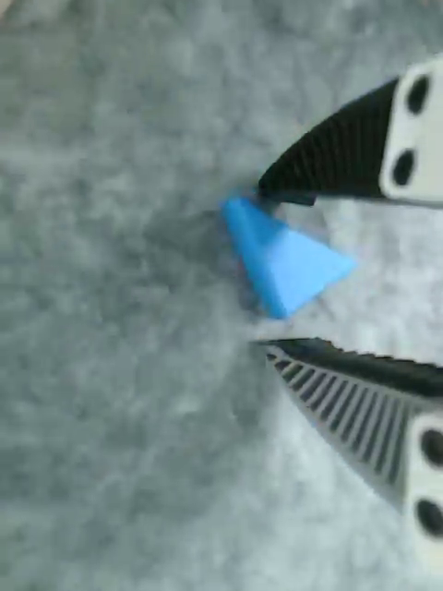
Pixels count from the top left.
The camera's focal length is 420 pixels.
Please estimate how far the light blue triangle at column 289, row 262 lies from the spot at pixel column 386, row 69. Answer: 0.098 metres
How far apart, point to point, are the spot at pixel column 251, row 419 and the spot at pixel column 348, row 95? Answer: 0.116 metres
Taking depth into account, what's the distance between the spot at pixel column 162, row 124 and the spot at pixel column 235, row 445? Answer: 0.090 metres
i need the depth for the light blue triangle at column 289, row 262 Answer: 0.119 metres
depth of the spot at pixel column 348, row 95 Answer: 0.148 metres
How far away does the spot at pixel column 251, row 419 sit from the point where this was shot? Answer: 0.119 metres
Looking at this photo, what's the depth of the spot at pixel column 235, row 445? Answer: 0.116 metres
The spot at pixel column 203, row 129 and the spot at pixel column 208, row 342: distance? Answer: 0.061 metres
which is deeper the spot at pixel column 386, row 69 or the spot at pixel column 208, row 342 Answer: the spot at pixel column 386, row 69
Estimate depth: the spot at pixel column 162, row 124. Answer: 0.114 metres
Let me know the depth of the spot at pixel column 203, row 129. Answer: 0.120 metres
